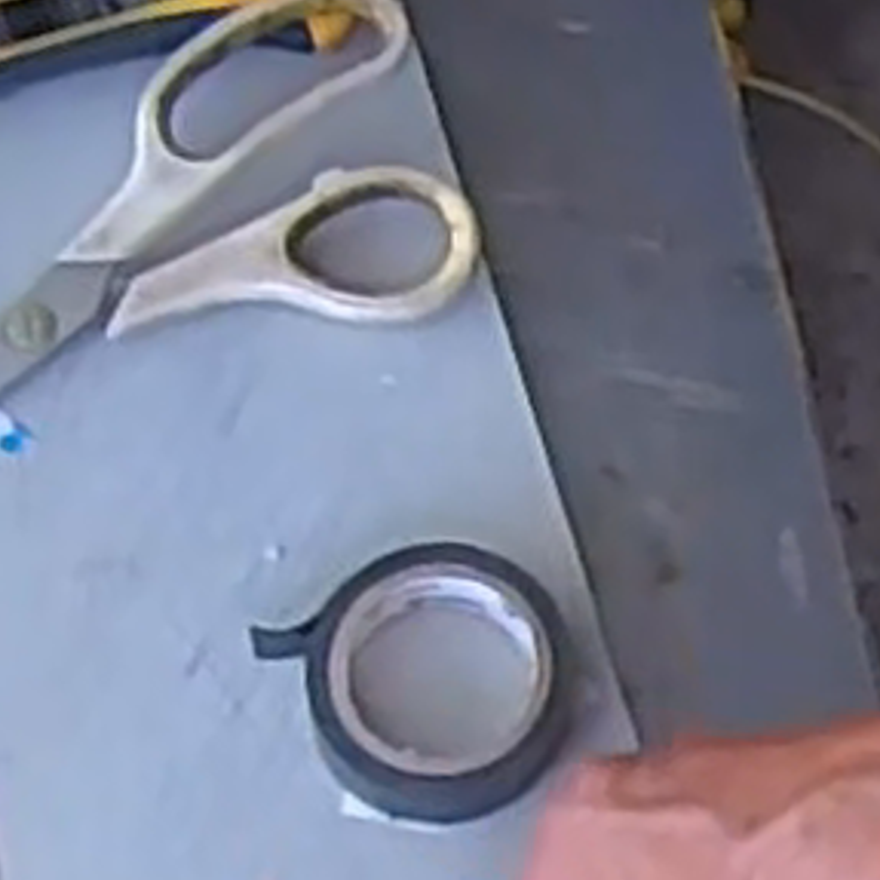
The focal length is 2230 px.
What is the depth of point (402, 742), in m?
0.483
